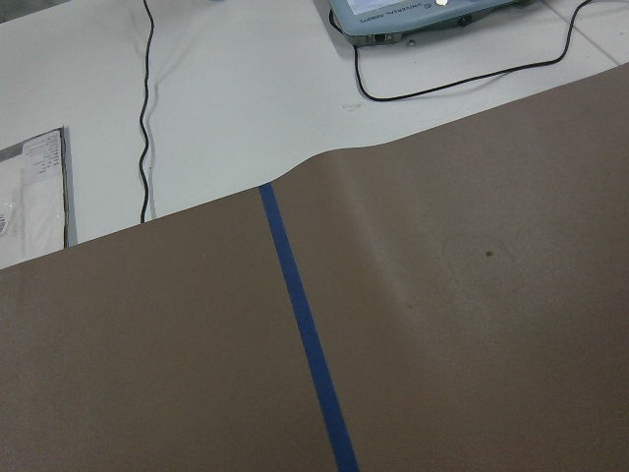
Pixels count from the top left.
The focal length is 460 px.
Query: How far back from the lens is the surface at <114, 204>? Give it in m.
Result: 0.515
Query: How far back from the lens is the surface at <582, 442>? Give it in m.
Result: 0.217
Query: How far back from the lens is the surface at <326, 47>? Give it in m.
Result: 0.612
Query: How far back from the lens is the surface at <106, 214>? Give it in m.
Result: 0.508
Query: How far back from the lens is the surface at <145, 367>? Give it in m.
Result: 0.280
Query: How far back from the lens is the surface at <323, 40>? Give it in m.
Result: 0.622
